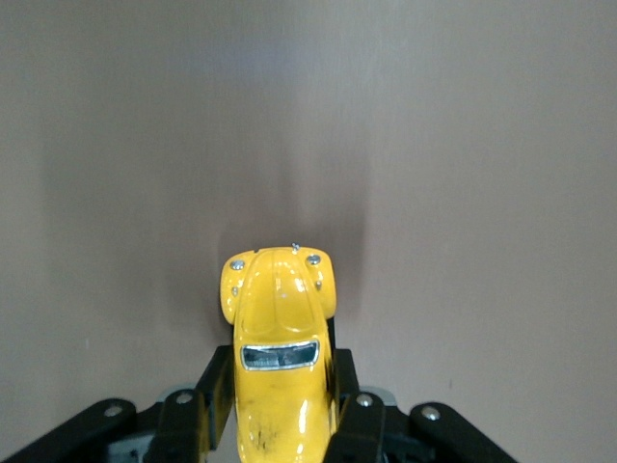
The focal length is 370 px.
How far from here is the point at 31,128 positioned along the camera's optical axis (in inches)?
6.05

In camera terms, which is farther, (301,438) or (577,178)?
(577,178)

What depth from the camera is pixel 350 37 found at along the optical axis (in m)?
0.158

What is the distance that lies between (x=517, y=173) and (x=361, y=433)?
13.5cm

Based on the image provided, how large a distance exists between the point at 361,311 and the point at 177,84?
0.416 feet

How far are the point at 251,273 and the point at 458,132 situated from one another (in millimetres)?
110

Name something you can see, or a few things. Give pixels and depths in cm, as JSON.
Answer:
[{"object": "yellow beetle car", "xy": [280, 346], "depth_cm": 13.5}]

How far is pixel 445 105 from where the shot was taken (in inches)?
6.46

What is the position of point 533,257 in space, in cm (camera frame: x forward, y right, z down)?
(17.4, 10.5, 1.1)

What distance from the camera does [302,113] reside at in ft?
0.526

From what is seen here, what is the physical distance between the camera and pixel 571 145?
17.0 cm

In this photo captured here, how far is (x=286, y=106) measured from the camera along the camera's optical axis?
15.9cm

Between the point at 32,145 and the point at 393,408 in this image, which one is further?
the point at 32,145

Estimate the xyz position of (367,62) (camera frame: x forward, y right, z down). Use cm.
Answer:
(16.0, 2.4, -7.4)

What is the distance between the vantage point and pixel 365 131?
0.534ft

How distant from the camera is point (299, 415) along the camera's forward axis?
132mm

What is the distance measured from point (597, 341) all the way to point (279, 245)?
162 mm
